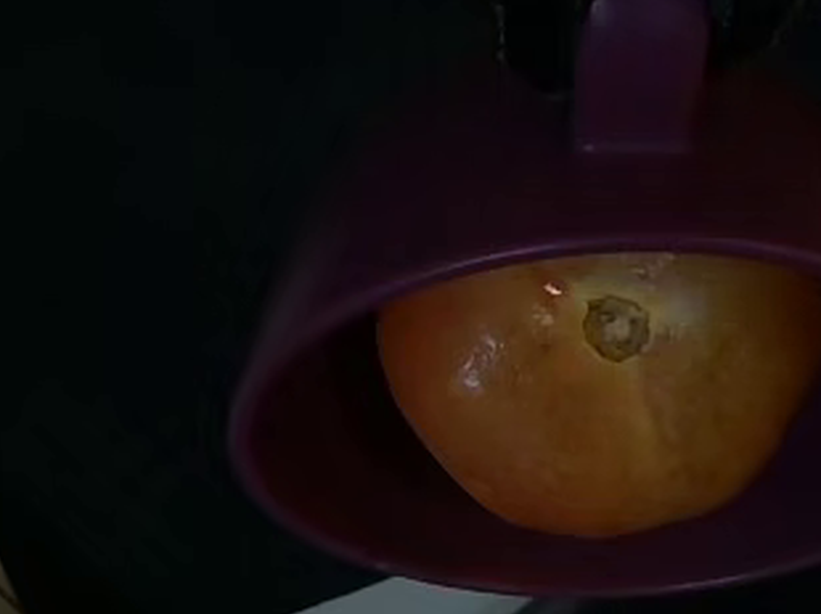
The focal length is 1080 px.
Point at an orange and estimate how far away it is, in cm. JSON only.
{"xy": [605, 390], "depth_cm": 13.5}
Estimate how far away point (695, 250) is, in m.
0.092
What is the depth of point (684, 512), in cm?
14.7
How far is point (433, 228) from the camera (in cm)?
9.6
